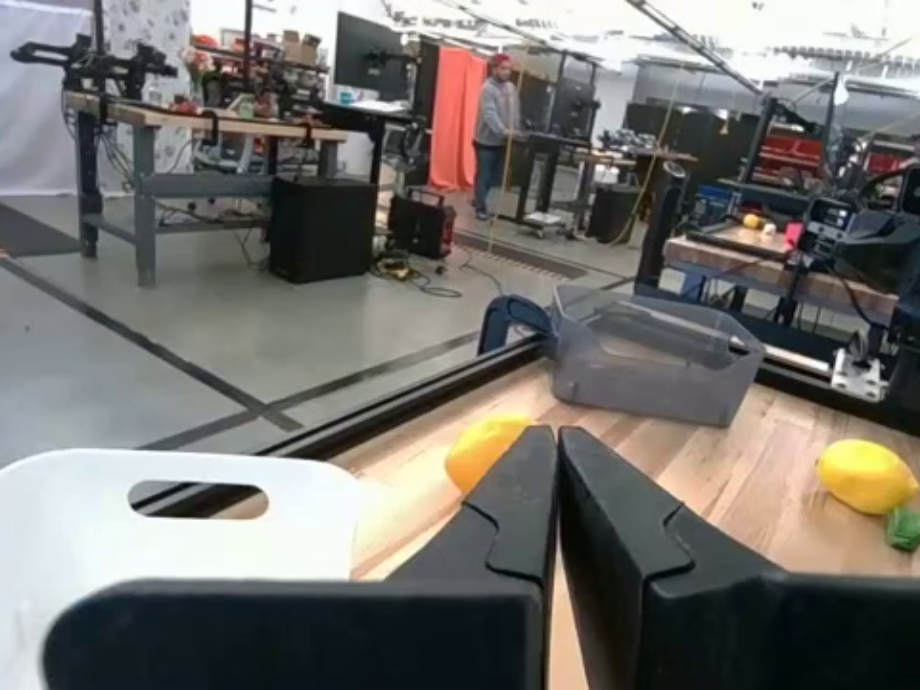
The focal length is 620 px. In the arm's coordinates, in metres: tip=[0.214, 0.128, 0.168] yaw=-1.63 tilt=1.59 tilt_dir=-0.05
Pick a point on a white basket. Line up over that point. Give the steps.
White basket: pixel (115, 518)
Spot straight below the gripper: below the image
Error right in the image: about -0.161 m
Error up in the image: about 0.130 m
Image right, in the arm's axes = (cos(yaw), sin(yaw)) = (cos(-1.63), sin(-1.63)) = (-0.059, -0.998)
Image up, in the arm's axes = (-sin(yaw), cos(yaw)) = (0.998, -0.059)
Move = error right * image right + error up * image up = -0.161 * (-0.059, -0.998) + 0.130 * (0.998, -0.059) = (0.139, 0.153) m
New position = tip + move = (0.214, 0.128) + (0.139, 0.153) = (0.353, 0.281) m
Length of the move = sqrt(0.139^2 + 0.153^2) = 0.207 m
Lined up to begin with (within 0.02 m)? 0.207 >= 0.02, so no
